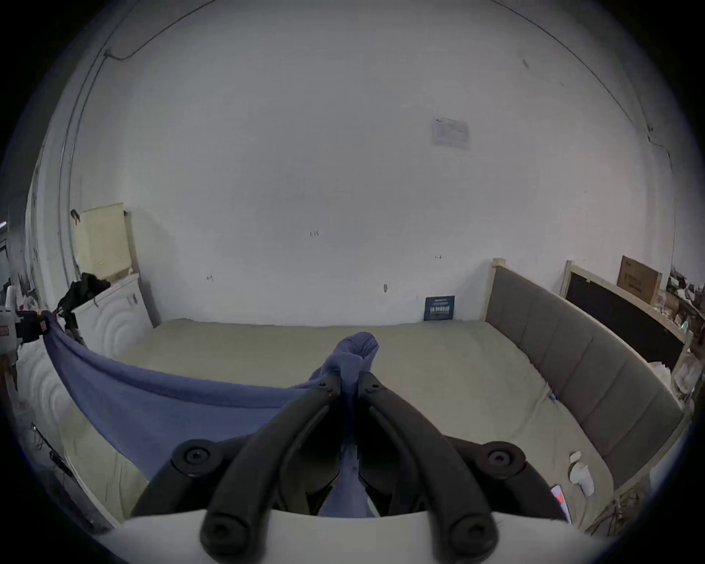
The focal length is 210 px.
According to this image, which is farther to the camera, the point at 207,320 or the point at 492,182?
the point at 207,320

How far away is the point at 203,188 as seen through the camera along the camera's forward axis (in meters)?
0.849

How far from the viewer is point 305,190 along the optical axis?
34.82 inches

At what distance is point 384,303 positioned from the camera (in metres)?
1.079

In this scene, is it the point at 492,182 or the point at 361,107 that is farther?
the point at 492,182

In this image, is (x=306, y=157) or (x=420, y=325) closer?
(x=306, y=157)

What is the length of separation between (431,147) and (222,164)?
1.036m

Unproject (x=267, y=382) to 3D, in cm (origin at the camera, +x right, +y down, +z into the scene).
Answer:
(-31.0, 36.5, 67.1)

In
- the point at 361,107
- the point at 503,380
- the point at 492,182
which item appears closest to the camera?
the point at 503,380

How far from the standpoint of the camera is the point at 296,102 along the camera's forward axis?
72.6cm

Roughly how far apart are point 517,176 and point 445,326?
959mm

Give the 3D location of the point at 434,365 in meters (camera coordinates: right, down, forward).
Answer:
(0.320, 0.322, 0.734)

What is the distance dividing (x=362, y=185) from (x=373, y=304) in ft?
1.950

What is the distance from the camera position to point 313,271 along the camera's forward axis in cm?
101.6

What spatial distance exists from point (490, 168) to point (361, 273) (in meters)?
0.893

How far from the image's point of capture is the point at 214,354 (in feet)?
2.589

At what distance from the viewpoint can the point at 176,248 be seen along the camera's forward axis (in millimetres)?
953

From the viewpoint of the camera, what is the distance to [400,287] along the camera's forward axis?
1.052 metres

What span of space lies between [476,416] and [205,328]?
1.346 m

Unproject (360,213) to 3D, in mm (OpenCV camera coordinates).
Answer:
(38, -317, 927)

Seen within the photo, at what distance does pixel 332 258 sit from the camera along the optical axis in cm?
99.7

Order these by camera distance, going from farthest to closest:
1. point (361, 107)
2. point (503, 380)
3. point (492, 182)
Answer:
point (492, 182) → point (361, 107) → point (503, 380)

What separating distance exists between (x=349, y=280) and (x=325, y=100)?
0.901m
